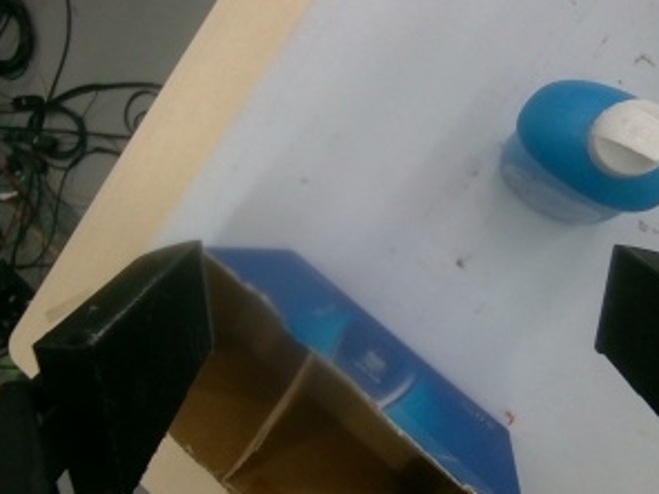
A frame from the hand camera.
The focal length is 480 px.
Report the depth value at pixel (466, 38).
15.7 in
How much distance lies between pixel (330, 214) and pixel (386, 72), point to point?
5.2 in
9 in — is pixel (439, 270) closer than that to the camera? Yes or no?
no
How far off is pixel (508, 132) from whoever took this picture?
15.4 in
